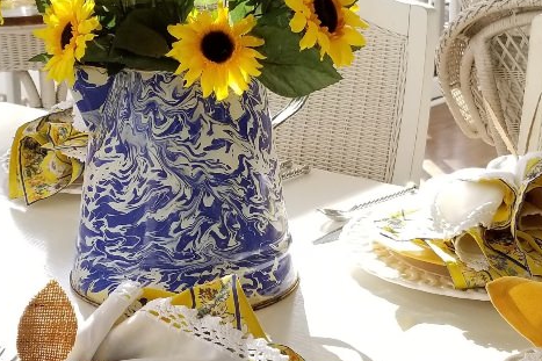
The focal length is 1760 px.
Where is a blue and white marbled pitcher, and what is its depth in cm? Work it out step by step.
Position in the image: (178, 187)
Opposite edges: (82, 69), (268, 301)
Span in the image = √((268 − 82)² + (301 − 69)²) = 297 px
Real span ≈ 28.3 cm
Distance from the camera = focal length × real span ÷ span in the image = 1760 × 28.3 ÷ 297 = 167.7 cm
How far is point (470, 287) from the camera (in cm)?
173.8
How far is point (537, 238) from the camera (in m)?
1.779
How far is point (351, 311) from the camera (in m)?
1.741
